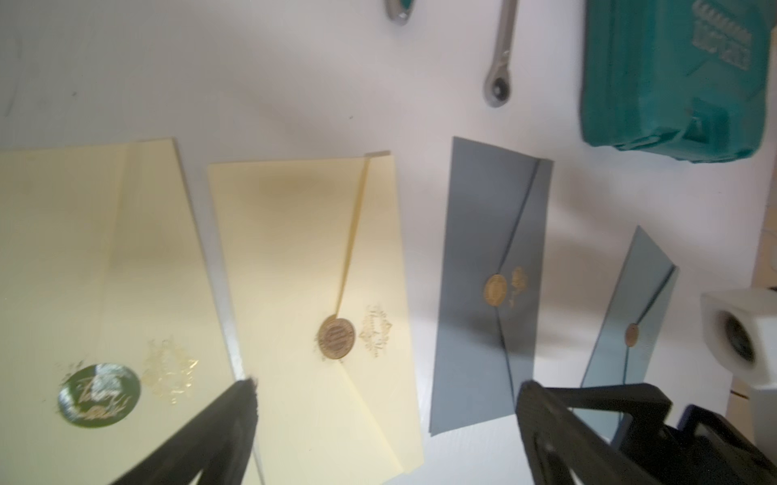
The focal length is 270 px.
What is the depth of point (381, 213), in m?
0.187
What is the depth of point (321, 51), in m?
0.165
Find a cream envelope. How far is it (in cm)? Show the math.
Location: (308, 218)
Opposite edges: (237, 330), (407, 313)
Span in pixels = √((407 - 237)² + (330 - 313)²) = 171 px
True span ≈ 11.0 cm
Depth = focal length × true span / span in pixels = 270 × 11.0 / 171 = 17.4 cm
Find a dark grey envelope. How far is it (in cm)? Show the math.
Location: (500, 180)
Opposite edges: (479, 422), (503, 148)
Span in pixels = √((503 - 479)² + (422 - 148)²) = 275 px
True span ≈ 22.0 cm
Depth = focal length × true span / span in pixels = 270 × 22.0 / 275 = 21.6 cm
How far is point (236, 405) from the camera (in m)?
0.083
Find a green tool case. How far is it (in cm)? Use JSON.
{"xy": [676, 56], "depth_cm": 22.4}
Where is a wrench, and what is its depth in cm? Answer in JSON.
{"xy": [497, 81], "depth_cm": 21.5}
